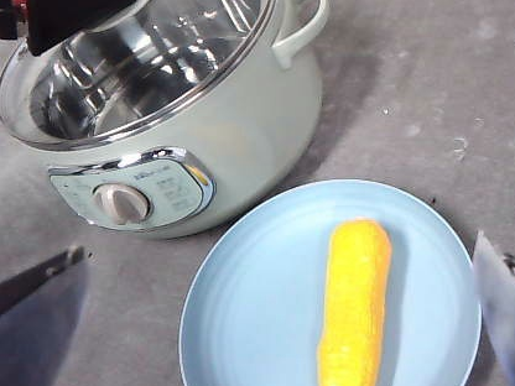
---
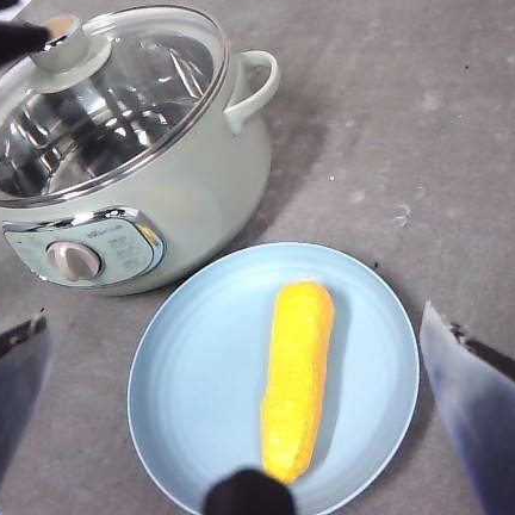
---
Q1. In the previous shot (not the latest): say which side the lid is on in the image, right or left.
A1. left

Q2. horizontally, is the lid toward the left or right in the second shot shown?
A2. left

